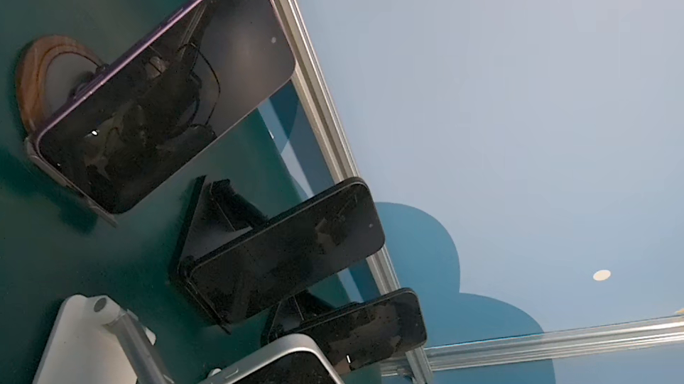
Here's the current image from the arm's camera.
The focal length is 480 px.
* **object length the phone at (212, 61):** 0.144 meters
* **width of the phone at (212, 61) in scene:** 0.064 meters
* **distance between the phone at (212, 61) and the stand at (99, 357):** 0.163 meters
